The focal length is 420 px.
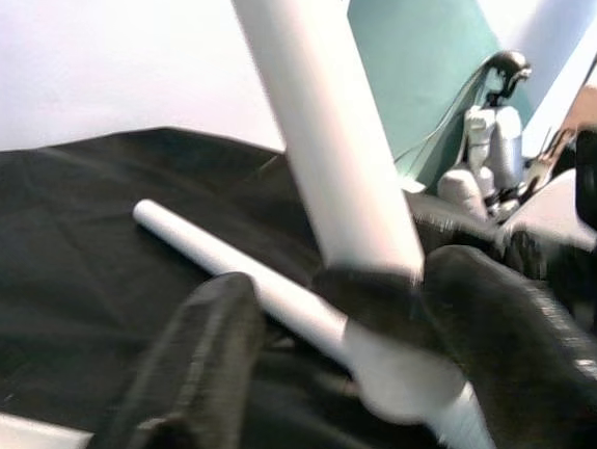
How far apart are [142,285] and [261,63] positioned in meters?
0.260

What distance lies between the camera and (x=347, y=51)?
0.505 feet

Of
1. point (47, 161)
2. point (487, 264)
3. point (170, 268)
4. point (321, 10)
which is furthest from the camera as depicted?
point (47, 161)

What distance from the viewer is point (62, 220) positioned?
41.1 cm

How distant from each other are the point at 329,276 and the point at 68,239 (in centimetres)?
31.6

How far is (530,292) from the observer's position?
7.3 centimetres

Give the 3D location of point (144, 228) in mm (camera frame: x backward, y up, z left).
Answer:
(-437, -4, 158)

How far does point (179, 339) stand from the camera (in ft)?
0.226

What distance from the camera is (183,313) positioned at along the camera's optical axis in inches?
3.07

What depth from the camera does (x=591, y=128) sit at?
159 mm

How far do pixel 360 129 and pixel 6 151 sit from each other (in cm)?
49.4

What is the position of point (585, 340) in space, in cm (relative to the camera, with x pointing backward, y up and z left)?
(-6.2, -1.7, -4.3)

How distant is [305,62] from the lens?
14.8 centimetres

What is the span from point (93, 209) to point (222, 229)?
0.440 ft

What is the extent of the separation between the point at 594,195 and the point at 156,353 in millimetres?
167

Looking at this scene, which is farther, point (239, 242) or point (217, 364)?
point (239, 242)

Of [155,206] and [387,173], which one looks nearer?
[387,173]

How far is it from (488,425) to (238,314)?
49 millimetres

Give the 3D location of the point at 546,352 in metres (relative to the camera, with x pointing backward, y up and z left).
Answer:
(-0.062, -0.019, -0.037)

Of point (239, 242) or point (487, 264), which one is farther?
point (239, 242)

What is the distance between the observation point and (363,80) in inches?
6.26

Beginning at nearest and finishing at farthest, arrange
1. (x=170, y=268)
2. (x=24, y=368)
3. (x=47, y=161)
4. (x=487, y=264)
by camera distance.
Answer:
(x=487, y=264) < (x=24, y=368) < (x=170, y=268) < (x=47, y=161)

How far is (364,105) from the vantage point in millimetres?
156
